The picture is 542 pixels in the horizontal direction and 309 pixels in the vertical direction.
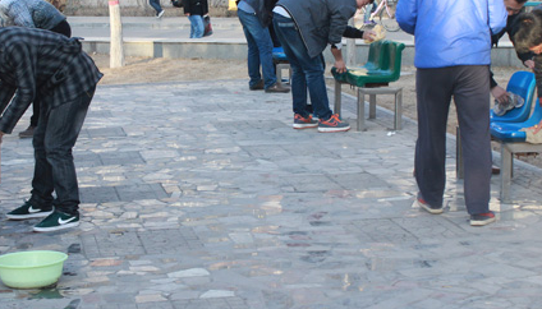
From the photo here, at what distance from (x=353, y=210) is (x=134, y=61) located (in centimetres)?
1105

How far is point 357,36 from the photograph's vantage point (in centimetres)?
922

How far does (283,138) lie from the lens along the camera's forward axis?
913cm

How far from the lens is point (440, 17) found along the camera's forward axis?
592 cm

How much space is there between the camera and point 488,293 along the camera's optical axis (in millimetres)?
4830

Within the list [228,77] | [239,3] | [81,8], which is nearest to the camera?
[239,3]

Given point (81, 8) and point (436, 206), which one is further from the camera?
point (81, 8)

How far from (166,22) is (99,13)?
22.4 feet

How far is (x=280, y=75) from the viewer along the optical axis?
40.8ft

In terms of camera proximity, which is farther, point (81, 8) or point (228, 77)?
point (81, 8)

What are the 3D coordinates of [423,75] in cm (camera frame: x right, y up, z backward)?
(98, 50, -610)

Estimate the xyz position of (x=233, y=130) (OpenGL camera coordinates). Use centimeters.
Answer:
(-38, 24, -955)

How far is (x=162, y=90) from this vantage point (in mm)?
12961

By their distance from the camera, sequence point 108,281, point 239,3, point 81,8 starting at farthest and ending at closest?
point 81,8 > point 239,3 > point 108,281

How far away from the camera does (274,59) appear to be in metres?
12.3

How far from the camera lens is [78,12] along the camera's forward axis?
3134cm

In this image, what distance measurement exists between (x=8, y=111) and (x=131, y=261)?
1.14 m

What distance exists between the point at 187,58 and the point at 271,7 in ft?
20.4

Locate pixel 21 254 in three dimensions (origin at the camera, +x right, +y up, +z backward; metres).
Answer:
(-1.31, -0.53, -4.97)

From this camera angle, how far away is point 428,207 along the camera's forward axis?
6340mm

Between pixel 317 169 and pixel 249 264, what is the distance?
257 cm

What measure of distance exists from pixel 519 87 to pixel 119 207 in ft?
10.5
